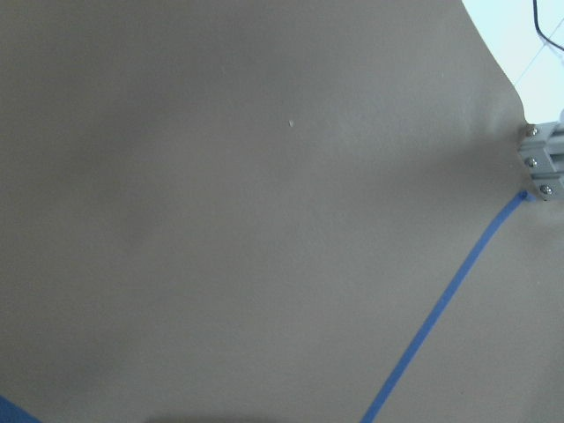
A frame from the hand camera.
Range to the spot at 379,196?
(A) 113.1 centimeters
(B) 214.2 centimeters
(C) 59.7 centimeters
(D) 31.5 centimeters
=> D
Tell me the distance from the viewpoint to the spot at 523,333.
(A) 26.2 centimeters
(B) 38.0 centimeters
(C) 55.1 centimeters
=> B
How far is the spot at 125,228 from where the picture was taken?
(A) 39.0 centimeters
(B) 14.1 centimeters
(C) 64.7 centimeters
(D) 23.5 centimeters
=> D
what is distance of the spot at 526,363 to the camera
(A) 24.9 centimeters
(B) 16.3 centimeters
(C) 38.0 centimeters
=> C
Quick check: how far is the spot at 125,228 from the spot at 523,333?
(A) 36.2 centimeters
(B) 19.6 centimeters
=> A
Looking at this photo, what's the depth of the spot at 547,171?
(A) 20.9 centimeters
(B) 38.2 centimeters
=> B
